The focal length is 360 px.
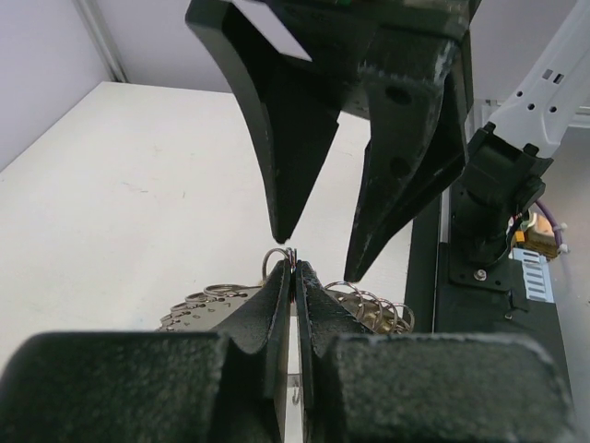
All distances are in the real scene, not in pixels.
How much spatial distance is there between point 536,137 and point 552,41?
87 millimetres

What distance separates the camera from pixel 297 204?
19.4cm

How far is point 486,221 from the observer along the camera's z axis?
433 millimetres

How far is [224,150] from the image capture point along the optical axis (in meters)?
0.623

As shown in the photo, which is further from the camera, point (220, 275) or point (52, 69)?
point (52, 69)

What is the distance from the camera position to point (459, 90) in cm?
11.5

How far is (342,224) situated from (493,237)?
7.58 inches

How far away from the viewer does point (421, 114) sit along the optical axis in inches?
4.16

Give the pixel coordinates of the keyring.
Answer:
[205, 312]

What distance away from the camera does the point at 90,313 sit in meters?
0.443

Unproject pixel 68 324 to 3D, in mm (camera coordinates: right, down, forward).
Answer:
(-278, 118, 435)

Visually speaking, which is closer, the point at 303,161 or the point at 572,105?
the point at 303,161

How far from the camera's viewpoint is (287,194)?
18.2 centimetres

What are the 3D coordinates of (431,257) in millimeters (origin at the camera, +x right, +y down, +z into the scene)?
(176, 40, 472)

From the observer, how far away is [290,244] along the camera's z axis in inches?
19.33

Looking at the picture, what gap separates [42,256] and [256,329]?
54.8 cm

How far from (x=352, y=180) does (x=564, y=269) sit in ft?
0.981

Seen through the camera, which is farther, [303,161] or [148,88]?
[148,88]
